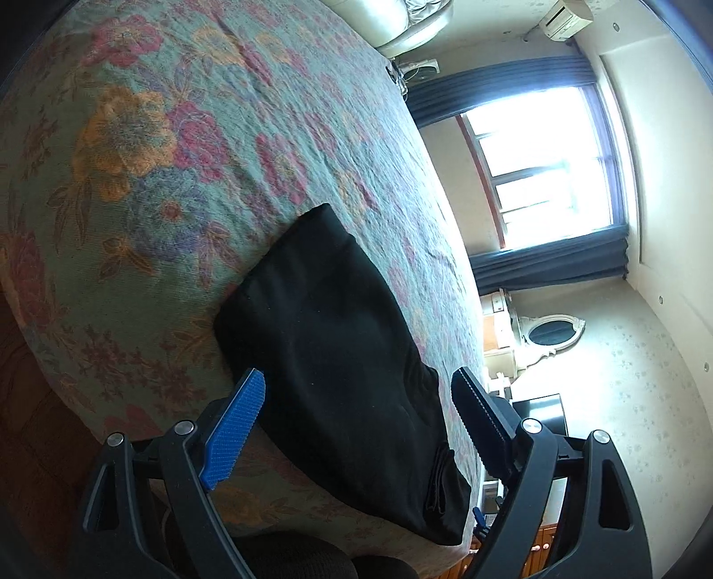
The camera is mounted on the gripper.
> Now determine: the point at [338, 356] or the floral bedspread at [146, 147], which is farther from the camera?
The point at [338, 356].
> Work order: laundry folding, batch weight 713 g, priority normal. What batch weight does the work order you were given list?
713 g
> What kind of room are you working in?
It looks like a bedroom, with a large bed in front of me.
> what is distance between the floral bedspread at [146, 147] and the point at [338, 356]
181 mm.
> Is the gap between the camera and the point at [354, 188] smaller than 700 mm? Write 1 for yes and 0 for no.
1
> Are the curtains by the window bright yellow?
No, the curtains are dark blue-grey.
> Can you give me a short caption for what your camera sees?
A gripper reaches toward a piece of dark folded fabric in a sunlit room.
